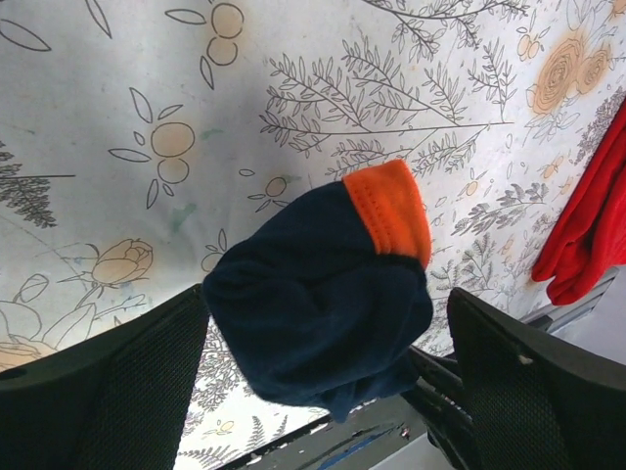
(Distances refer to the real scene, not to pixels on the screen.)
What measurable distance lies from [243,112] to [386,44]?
6.0 centimetres

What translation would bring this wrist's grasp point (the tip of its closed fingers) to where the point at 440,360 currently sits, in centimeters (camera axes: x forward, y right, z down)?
(3.3, 5.1, 3.5)

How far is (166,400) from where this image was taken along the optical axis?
0.111 m

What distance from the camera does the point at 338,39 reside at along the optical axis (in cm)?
13.9

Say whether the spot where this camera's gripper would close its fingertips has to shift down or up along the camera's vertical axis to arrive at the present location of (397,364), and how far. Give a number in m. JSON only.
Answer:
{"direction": "down", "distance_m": 0.028}

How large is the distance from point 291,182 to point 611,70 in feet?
0.782

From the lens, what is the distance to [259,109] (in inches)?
5.39

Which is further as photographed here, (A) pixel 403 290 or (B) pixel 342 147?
(B) pixel 342 147

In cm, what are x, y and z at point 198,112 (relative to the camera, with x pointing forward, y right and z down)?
(12.6, -3.4, -3.6)

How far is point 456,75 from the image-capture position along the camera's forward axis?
180 mm

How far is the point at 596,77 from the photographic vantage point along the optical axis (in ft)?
0.831

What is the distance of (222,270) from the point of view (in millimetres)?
120

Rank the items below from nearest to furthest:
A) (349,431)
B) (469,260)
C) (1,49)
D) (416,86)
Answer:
1. (1,49)
2. (416,86)
3. (469,260)
4. (349,431)

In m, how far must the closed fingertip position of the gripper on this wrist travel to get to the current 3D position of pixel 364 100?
0.073

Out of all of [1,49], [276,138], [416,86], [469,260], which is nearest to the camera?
[1,49]

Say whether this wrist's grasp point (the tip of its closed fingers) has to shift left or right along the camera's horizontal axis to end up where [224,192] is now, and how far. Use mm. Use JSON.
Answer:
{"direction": "left", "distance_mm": 36}

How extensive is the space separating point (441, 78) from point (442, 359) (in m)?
0.121

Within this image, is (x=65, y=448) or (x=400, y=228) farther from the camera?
(x=400, y=228)

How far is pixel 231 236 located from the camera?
158 mm

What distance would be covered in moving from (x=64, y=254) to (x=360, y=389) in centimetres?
10.2

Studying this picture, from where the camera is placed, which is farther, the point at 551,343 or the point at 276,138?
the point at 276,138

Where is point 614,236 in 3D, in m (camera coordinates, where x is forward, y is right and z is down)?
(0.336, 0.253, 0.001)

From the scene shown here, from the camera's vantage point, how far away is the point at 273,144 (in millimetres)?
147

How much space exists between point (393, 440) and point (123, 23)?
1.293ft

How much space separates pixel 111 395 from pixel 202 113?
8.0 centimetres

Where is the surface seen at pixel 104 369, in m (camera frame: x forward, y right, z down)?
(0.082, -0.040, 0.026)

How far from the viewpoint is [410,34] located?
0.507 feet
